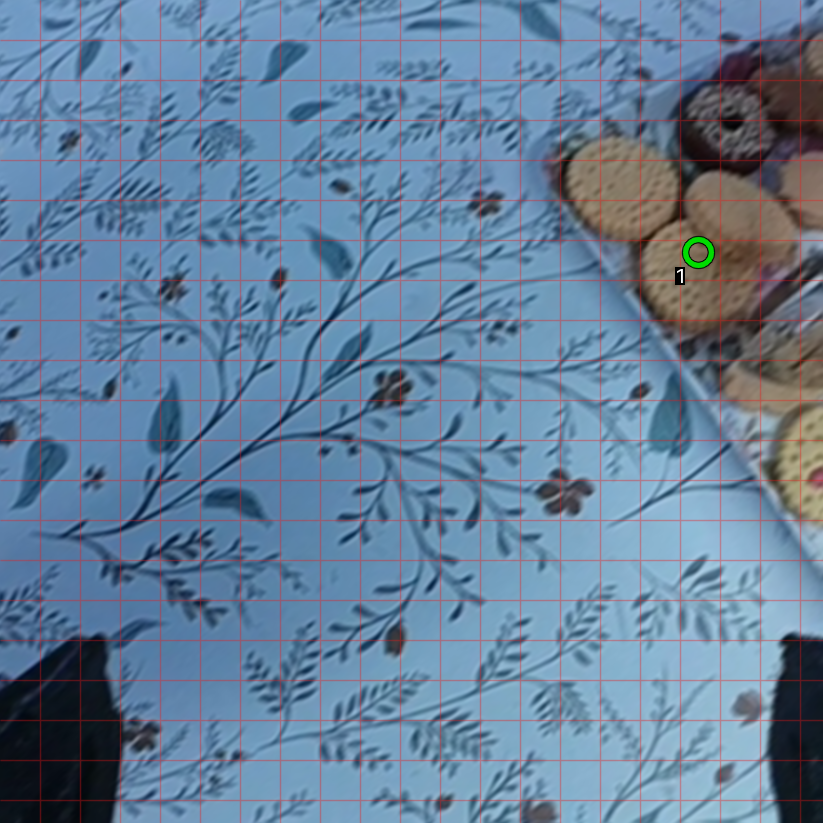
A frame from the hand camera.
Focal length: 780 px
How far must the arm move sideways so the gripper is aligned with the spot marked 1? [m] 0.100 to the right
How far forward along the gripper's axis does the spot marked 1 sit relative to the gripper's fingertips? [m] 0.213
